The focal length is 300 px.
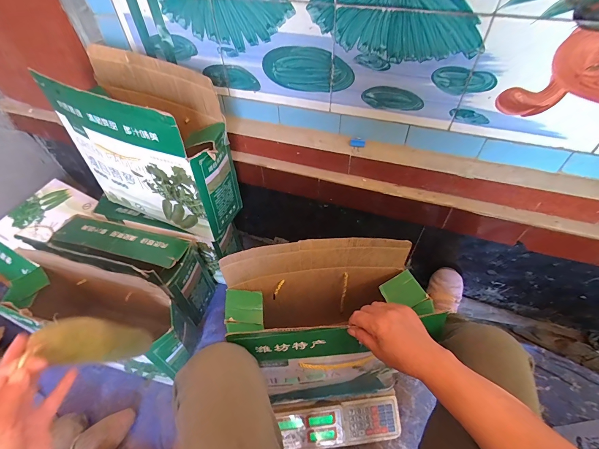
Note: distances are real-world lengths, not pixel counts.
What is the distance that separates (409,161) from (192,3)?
0.529 metres

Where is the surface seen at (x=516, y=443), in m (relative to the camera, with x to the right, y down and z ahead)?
(0.230, 0.232, 0.318)

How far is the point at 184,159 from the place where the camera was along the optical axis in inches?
21.94

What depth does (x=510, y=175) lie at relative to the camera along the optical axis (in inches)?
22.84

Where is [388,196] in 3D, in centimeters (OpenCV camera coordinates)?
(19.9, -6.4, 67.1)

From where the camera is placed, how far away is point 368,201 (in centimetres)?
70.8

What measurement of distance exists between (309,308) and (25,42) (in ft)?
3.022

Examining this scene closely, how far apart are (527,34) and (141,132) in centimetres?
64.0

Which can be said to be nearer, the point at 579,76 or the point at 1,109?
the point at 579,76

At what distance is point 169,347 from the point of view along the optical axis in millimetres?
676

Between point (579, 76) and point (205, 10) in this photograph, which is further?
point (205, 10)

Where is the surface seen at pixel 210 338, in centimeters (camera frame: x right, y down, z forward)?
(-26.1, 33.5, 88.6)

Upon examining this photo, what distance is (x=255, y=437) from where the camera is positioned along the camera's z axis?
1.185 feet

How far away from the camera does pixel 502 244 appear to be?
2.251 feet

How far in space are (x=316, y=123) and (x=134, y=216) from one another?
0.542 metres

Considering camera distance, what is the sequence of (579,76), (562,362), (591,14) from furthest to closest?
(562,362) > (579,76) > (591,14)

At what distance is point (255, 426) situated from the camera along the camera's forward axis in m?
0.366

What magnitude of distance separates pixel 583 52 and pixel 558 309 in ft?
2.183

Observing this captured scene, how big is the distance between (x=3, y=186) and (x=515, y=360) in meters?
1.379

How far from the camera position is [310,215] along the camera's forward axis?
3.033 ft

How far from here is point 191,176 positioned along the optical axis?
0.584 m

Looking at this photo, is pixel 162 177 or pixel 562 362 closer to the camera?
pixel 162 177

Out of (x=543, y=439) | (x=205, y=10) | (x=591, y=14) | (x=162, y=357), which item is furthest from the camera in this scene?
(x=162, y=357)
